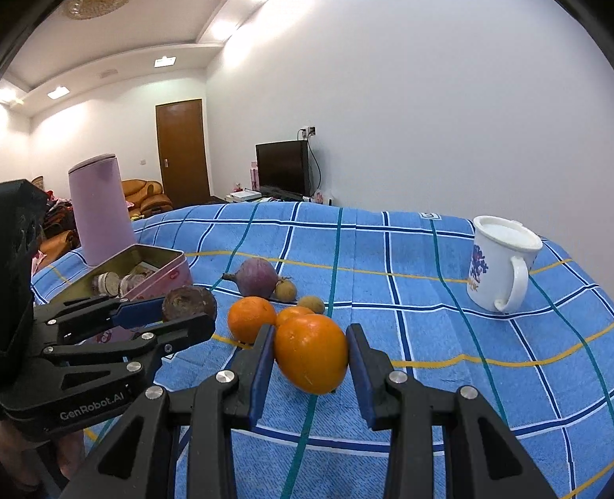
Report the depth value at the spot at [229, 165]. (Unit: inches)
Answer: The camera is 129.4 in from the spot at [229, 165].
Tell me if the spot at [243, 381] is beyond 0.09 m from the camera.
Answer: No
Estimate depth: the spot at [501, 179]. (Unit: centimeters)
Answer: Somewhere near 81.3 cm.
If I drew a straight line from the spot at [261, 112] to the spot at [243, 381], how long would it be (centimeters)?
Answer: roughly 268.4 cm
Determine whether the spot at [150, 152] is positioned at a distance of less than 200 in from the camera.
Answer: Yes
